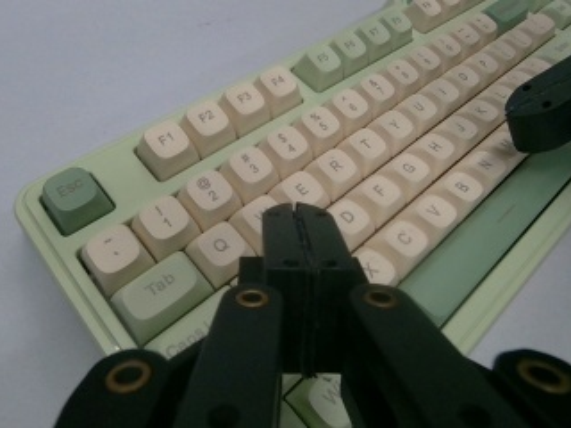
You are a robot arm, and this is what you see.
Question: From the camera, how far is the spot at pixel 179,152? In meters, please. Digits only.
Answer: 0.141

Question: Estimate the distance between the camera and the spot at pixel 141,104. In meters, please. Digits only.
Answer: 0.204

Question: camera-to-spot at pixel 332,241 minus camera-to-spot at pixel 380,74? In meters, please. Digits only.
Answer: -0.106

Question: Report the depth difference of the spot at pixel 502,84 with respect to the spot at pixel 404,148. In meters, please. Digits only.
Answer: 0.030

